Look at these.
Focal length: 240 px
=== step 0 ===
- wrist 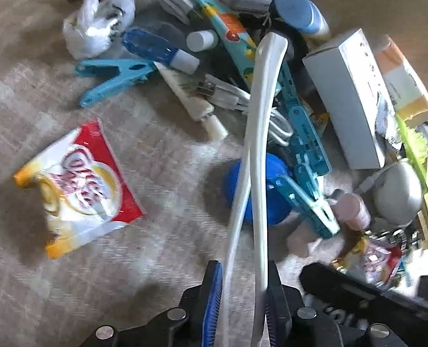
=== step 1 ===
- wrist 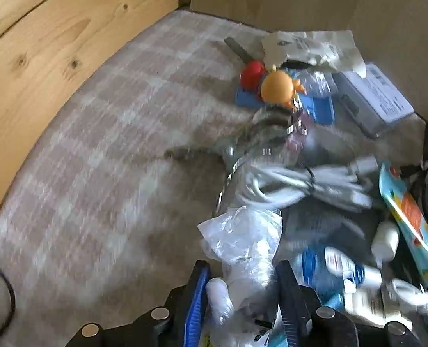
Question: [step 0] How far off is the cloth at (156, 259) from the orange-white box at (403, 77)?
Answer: around 12.3 inches

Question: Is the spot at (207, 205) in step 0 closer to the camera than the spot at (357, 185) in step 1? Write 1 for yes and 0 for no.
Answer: 0

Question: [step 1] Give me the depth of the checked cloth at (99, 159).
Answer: around 5.8 inches

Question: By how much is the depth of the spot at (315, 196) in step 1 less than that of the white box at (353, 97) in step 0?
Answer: 1.3 inches

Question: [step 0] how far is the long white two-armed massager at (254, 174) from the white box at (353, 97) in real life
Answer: around 4.9 inches

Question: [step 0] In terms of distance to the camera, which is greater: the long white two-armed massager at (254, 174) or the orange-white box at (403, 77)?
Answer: the orange-white box

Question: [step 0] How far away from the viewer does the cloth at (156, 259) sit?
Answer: around 4.6 inches

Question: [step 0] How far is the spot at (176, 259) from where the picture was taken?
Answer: around 4.8 inches

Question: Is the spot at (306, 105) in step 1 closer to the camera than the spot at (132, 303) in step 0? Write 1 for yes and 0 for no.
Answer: 0

